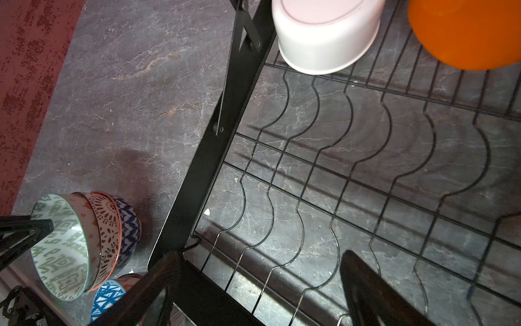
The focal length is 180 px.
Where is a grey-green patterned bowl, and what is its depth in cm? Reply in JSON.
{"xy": [60, 254], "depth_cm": 24.7}
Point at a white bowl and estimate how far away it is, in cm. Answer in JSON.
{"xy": [326, 31], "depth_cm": 15.7}
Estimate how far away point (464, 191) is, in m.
0.167
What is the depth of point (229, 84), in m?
0.180
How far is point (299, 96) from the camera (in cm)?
23.3
